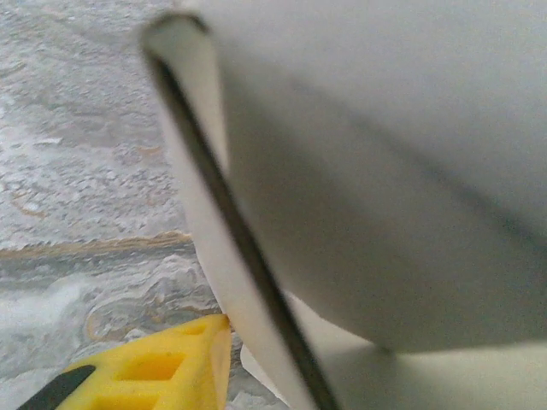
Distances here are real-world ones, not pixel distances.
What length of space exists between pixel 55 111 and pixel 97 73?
2.6 centimetres

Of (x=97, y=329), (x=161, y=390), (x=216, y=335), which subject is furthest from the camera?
(x=97, y=329)

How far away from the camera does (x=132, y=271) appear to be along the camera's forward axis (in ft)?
0.443

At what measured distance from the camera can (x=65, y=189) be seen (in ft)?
0.453

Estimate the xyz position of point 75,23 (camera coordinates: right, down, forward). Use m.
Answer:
(-0.096, -0.086, 0.157)

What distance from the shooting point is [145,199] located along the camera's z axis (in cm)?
14.3

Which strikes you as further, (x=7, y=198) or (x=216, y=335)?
(x=7, y=198)

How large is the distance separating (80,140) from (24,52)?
0.163 ft

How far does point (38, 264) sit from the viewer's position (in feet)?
0.425

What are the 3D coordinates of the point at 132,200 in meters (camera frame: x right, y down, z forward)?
(-0.061, -0.002, 0.142)

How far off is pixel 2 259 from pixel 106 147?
0.192 feet

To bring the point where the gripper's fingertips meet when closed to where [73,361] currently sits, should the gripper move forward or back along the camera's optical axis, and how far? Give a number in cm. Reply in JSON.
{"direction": "forward", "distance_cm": 3.1}

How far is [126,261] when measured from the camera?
136 mm

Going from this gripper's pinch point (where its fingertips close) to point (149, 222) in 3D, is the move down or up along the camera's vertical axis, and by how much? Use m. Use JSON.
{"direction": "up", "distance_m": 0.028}

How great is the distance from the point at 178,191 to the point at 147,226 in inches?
0.77

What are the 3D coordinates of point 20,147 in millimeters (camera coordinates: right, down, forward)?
(-108, -24, 139)

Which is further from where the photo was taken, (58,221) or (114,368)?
(58,221)

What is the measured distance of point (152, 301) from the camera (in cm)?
13.4

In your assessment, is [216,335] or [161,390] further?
[216,335]

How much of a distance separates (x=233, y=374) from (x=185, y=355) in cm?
7.3

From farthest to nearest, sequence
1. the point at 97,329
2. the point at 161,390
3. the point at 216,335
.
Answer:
the point at 97,329, the point at 216,335, the point at 161,390

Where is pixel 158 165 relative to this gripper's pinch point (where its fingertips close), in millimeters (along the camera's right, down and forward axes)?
(-54, -53, 55)

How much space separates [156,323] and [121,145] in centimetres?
7.7

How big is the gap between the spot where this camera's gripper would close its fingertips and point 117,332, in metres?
0.074

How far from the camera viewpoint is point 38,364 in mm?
122

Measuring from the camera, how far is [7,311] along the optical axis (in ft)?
0.407

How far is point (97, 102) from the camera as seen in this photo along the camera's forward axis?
0.149 meters
